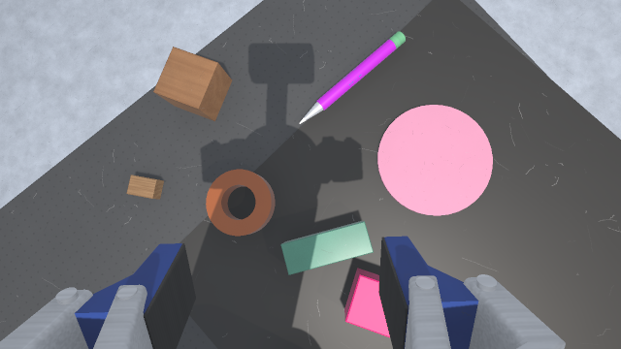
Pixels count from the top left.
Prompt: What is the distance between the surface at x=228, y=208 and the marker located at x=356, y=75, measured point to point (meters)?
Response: 0.177m

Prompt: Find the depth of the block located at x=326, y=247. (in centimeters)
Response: About 30.2cm from the camera.

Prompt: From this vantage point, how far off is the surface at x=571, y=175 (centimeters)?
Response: Roughly 32.6cm.

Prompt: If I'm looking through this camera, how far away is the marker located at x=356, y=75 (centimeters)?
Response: Its depth is about 34.0cm.

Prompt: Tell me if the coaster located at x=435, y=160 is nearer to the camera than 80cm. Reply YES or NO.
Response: YES.

